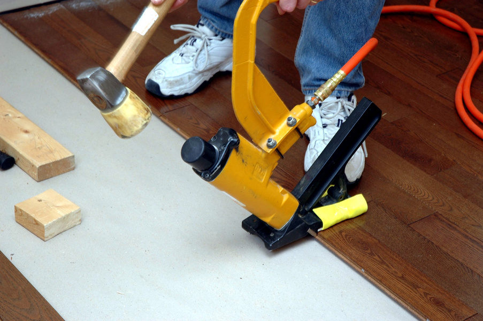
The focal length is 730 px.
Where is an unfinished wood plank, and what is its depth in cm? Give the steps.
Location: (47, 214)
Edge pixels: (15, 214), (80, 214)
Apparent size = 80 − 15 = 65 px
True size ≈ 14.3 cm
Distance from the camera = focal length × true size / apparent size = 730 × 14.3 / 65 = 160.6 cm
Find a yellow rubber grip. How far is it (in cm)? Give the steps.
Location: (341, 211)
Edge pixels: (320, 218), (366, 201)
Apparent size = √((366 − 320)² + (218 − 201)²) = 49 px
True size ≈ 11.4 cm
Distance from the camera = focal length × true size / apparent size = 730 × 11.4 / 49 = 169.8 cm
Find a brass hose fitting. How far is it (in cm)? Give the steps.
Location: (327, 89)
Edge pixels: (309, 105), (343, 71)
Apparent size = √((343 − 309)² + (105 − 71)²) = 48 px
True size ≈ 9.9 cm
Distance from the camera = focal length × true size / apparent size = 730 × 9.9 / 48 = 150.6 cm
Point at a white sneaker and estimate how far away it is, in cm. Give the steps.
Location: (190, 62)
Edge pixels: (151, 92), (228, 38)
Apparent size = √((228 − 151)² + (92 − 38)²) = 94 px
True size ≈ 26.3 cm
Distance from the camera = focal length × true size / apparent size = 730 × 26.3 / 94 = 204.2 cm
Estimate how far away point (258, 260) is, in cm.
160.0
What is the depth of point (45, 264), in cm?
154.0
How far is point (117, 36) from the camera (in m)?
2.251
